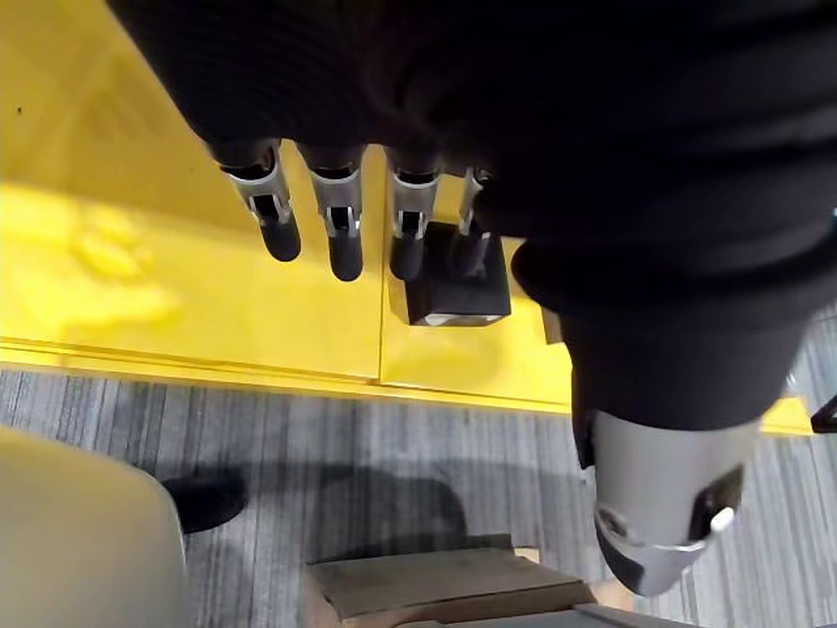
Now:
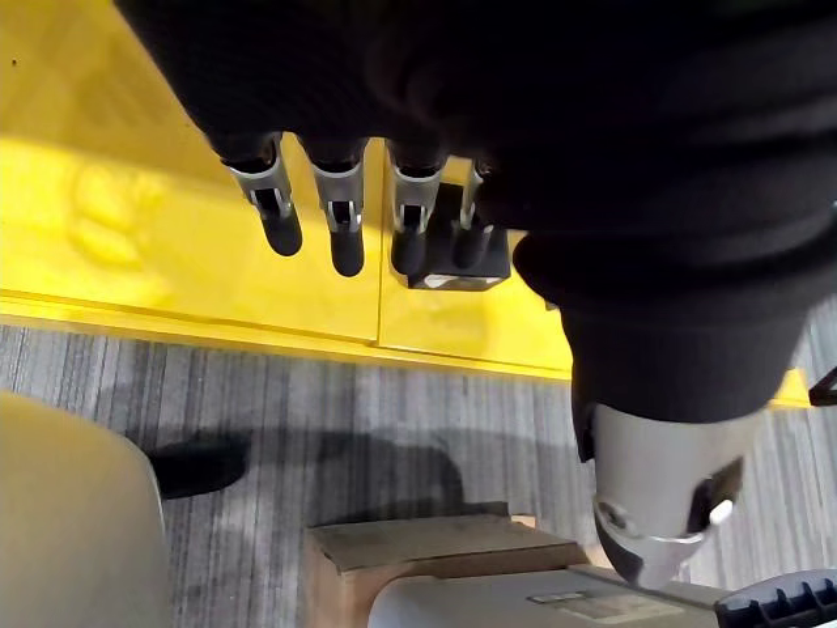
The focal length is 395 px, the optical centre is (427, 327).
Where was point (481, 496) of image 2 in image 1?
[484, 528]
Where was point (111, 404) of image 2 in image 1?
[110, 440]
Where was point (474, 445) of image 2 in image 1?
[476, 476]
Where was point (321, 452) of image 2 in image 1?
[320, 485]
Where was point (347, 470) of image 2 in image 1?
[347, 504]
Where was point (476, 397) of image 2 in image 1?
[478, 426]
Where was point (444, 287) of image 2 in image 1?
[444, 324]
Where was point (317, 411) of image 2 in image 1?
[317, 443]
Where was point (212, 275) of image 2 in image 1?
[214, 318]
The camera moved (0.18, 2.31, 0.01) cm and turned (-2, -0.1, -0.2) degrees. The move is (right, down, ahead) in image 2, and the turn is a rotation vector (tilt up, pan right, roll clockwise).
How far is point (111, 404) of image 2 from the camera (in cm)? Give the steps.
Same point in image 1: (110, 440)
Lens distortion: small
With the camera's turn undone = (110, 440) rotated by (2, 0.1, 0.2) degrees = (114, 424)
Parallax in y = 424 - 404 = 20 px
Pixels from centre = 424 - 327 = 97 px
Depth = (focal length * move down - pixels from centre * move ahead) / parallax = (395 * 2.31 - 97 * 0.01) / 20 = (912.45 - 0.97) / 20 = 911.48 / 20 = 45.6 cm
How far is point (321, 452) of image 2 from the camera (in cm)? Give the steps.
Same point in image 1: (320, 485)
Lens distortion: small
With the camera's turn undone = (320, 485) rotated by (2, 0.1, 0.2) degrees = (322, 469)
Parallax in y = 469 - 452 = 17 px
Pixels from centre = 469 - 327 = 142 px
Depth = (focal length * move down - pixels from centre * move ahead) / parallax = (395 * 2.31 - 142 * 0.01) / 17 = (912.45 - 1.42) / 17 = 911.03 / 17 = 53.6 cm
